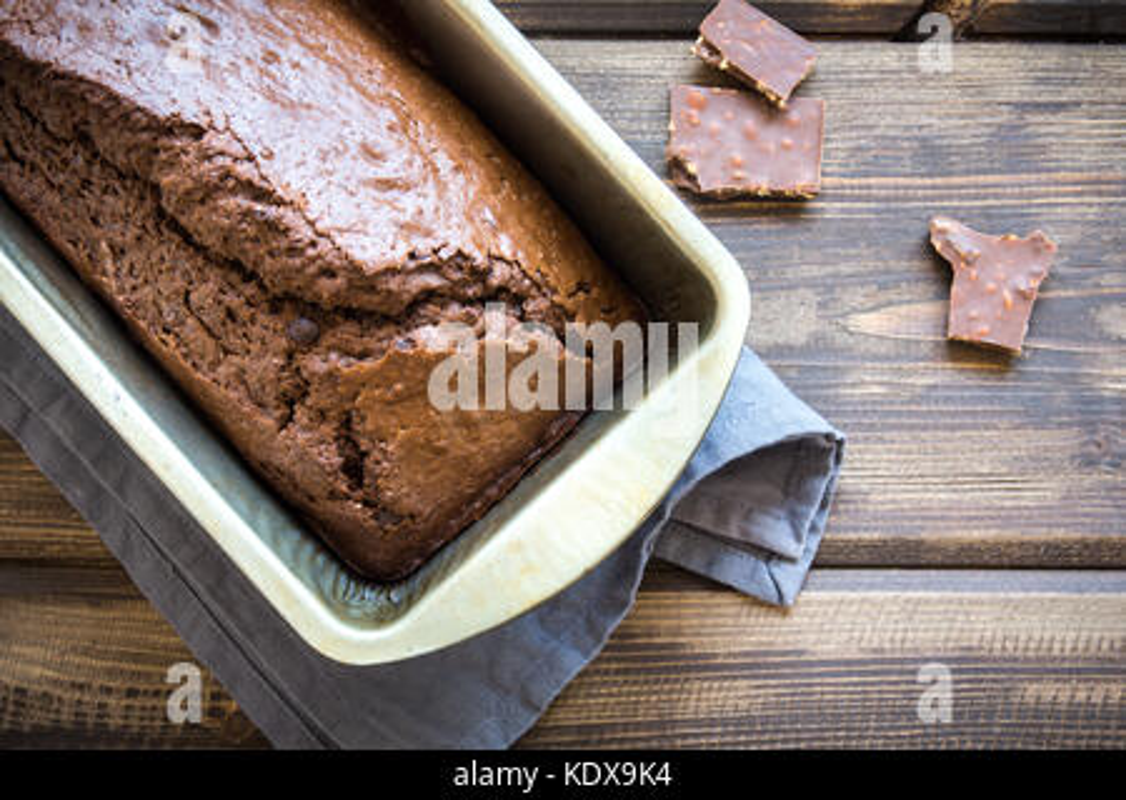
* **max dimension of the nougat-studded chocolate piece at (744, 143):** 38 millimeters
* **the nougat-studded chocolate piece at (744, 143) camera depth:** 260 millimeters
